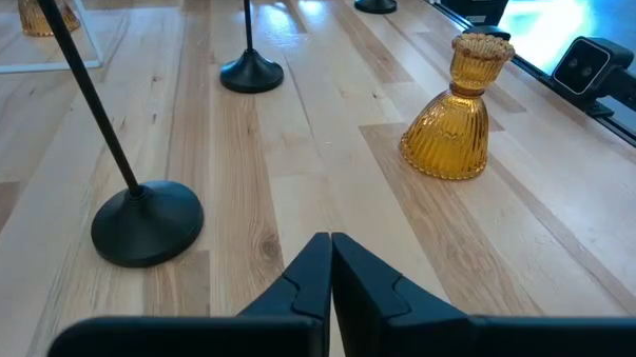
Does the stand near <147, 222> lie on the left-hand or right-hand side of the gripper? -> left
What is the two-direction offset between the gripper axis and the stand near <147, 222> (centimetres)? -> 10.6 to the left, 3.6 down
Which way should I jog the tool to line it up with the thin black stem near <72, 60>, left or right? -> left
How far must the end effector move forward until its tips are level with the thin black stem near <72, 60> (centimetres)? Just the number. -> 6.3
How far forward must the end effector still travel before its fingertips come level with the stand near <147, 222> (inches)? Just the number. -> 3.8
